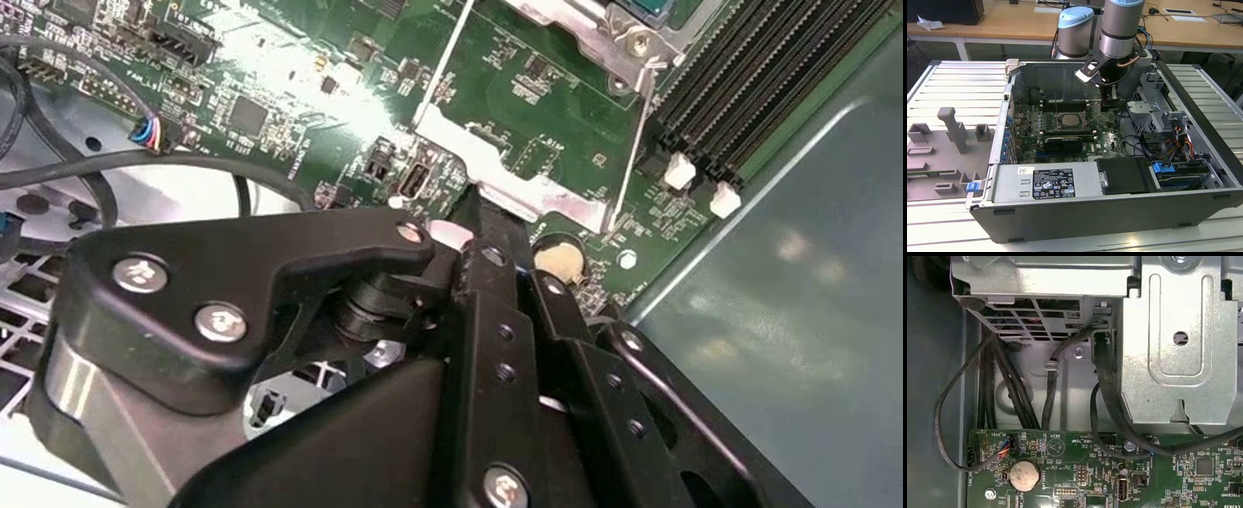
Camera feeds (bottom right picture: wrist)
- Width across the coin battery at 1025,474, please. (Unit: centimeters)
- Roughly 2.1 centimeters.
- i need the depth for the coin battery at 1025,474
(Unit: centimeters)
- Roughly 19.9 centimeters.
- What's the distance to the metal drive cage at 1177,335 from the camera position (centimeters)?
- Roughly 12.5 centimeters.
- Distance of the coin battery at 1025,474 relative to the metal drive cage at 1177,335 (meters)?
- Roughly 0.130 meters.
